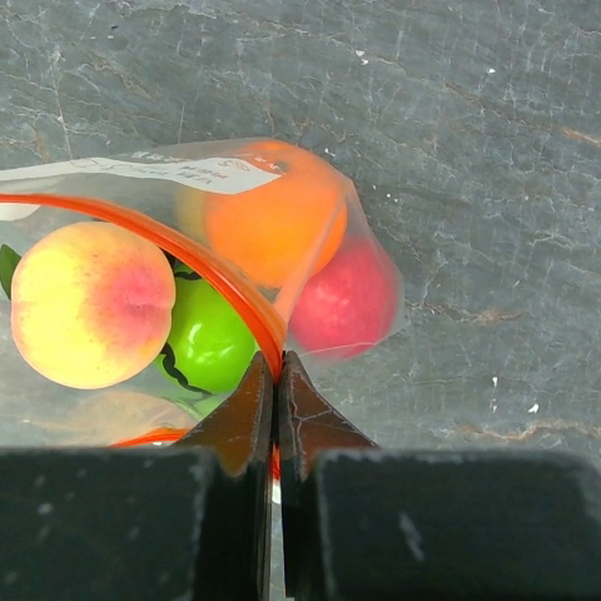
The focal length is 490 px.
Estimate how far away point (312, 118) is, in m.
0.37
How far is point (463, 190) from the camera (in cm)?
39.9
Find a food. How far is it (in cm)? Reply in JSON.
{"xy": [95, 284], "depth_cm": 21.3}
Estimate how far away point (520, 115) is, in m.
0.40
